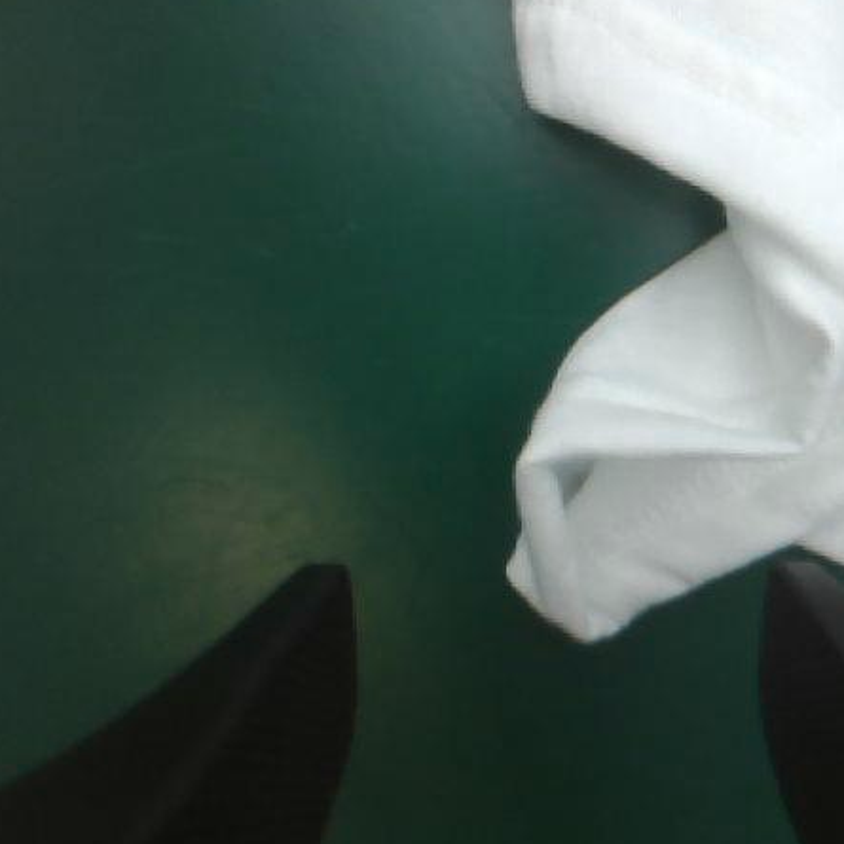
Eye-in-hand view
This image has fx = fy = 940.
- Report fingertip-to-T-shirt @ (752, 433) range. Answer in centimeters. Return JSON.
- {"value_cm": 5.1}
